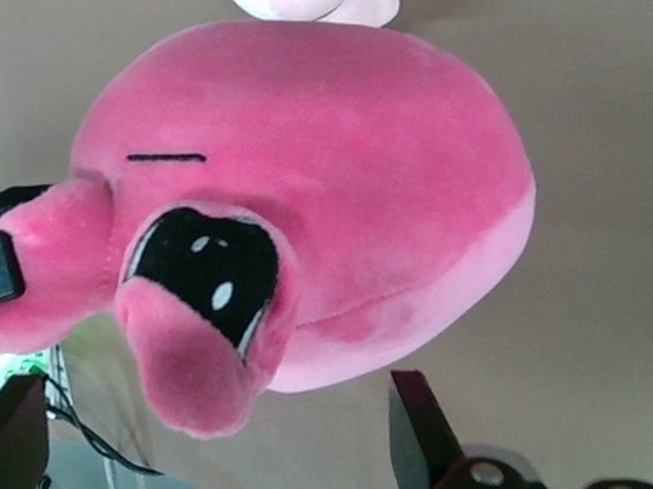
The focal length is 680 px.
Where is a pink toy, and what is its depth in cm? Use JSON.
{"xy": [289, 199], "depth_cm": 21.3}
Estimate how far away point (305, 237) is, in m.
0.209
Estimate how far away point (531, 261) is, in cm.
64.2
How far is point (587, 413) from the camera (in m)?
0.660
